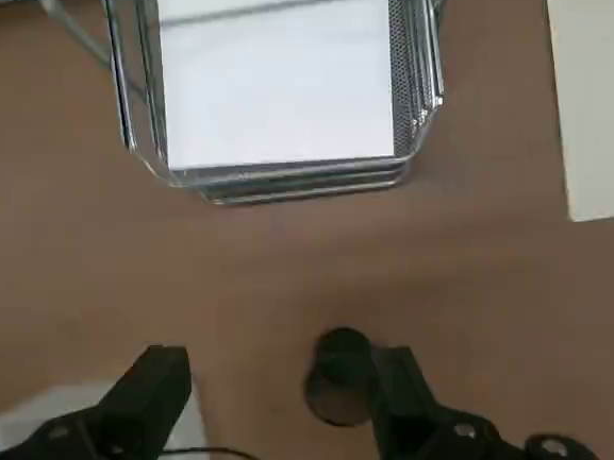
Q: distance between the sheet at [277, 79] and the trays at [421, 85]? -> 12.9 centimetres
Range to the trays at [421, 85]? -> 35.1 centimetres
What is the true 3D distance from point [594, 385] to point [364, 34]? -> 52.5 centimetres
